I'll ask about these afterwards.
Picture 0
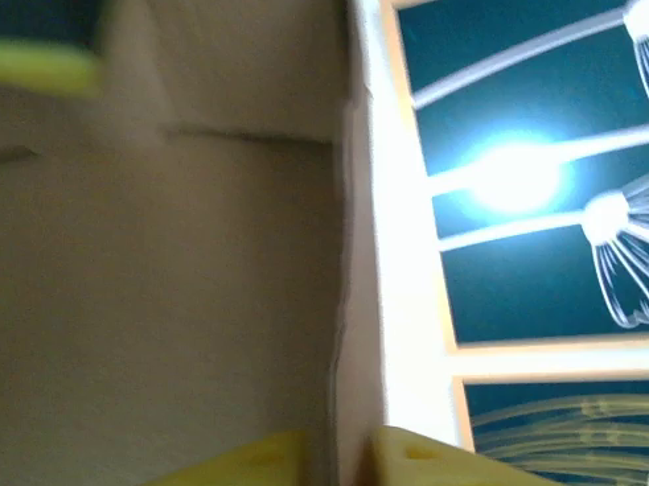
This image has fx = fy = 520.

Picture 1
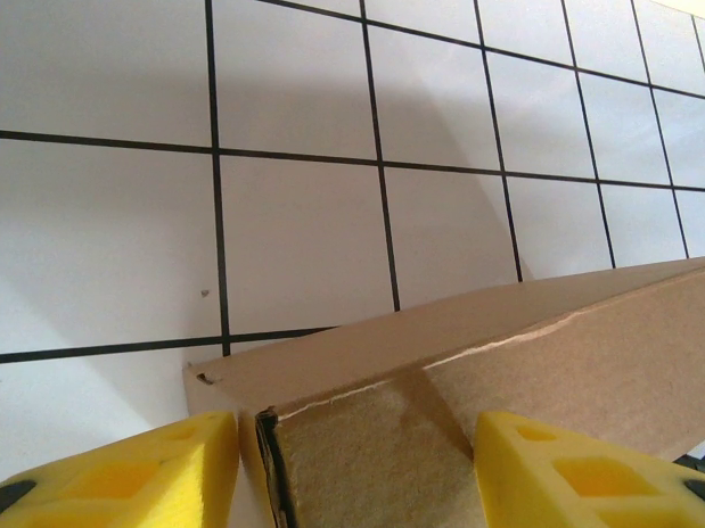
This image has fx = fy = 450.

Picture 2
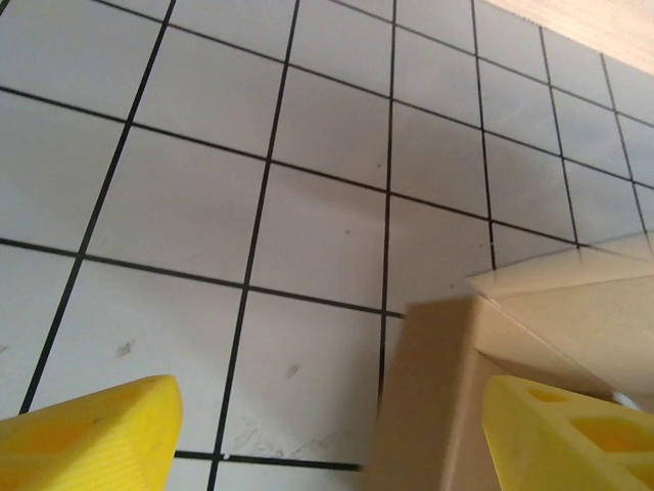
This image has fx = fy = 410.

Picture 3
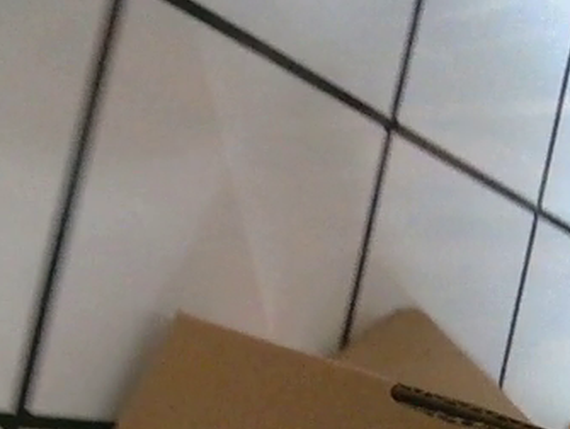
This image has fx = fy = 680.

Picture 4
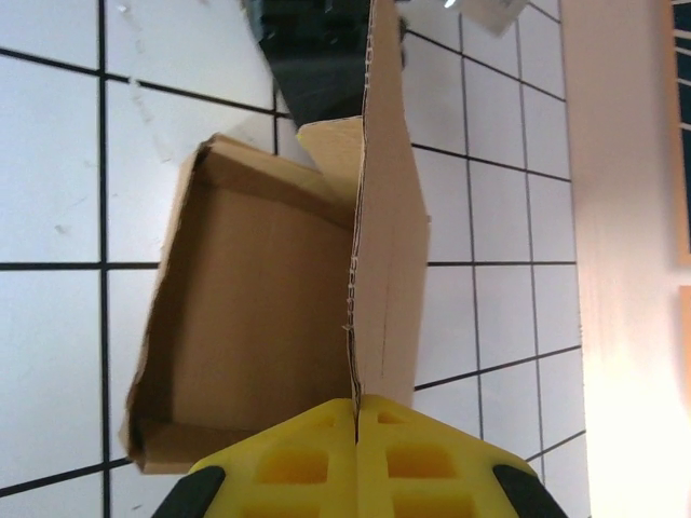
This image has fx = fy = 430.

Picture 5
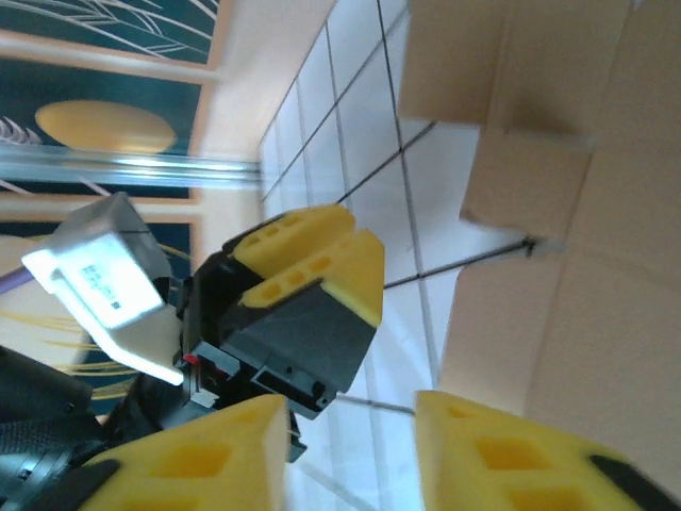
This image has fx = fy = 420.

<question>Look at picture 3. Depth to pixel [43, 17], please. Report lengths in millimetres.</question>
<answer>135 millimeters</answer>
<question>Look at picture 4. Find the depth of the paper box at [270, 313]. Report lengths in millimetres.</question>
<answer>267 millimeters</answer>
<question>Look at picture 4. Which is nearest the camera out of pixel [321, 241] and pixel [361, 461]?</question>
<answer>pixel [361, 461]</answer>
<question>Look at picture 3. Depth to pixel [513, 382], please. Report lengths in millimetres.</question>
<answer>282 millimeters</answer>
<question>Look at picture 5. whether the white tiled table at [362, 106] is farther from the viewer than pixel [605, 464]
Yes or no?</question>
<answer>yes</answer>
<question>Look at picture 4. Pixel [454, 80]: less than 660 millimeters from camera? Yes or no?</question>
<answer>yes</answer>
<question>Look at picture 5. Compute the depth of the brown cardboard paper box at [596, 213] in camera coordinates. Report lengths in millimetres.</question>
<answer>189 millimeters</answer>
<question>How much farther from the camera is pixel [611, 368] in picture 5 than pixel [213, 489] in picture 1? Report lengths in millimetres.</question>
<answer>106 millimeters</answer>
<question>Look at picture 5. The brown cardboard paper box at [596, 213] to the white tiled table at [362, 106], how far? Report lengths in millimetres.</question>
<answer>248 millimeters</answer>
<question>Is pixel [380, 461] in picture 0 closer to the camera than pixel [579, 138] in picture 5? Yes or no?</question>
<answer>yes</answer>
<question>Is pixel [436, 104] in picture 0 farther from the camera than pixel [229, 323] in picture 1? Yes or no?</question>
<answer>yes</answer>
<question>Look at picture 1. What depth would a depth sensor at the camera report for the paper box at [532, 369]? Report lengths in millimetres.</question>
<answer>101 millimeters</answer>
